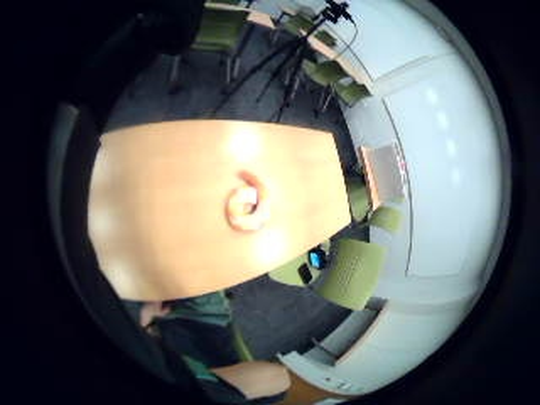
> Depth ordering question: the spot at x=289, y=169 in front of the spot at x=324, y=134 relative to the camera?
yes
> How far does the spot at x=264, y=169 lie from the point of view of this shot?
~14.8 in
> How much distance separates the camera from the spot at x=206, y=216?
~11.5 in
> Any idea how far the spot at x=167, y=233 is from the spot at x=275, y=191?
~12.5 in
> Estimate the distance between the camera and the spot at x=167, y=233.
~9.4 in
> does the spot at x=196, y=274 exceed 20 in in distance from the camera
no
> Are the camera and the spot at x=275, y=191 more than 30 in apart?
no
> What is the distance between the spot at x=324, y=134 and the spot at x=289, y=169, measured point to point?
~12.0 in
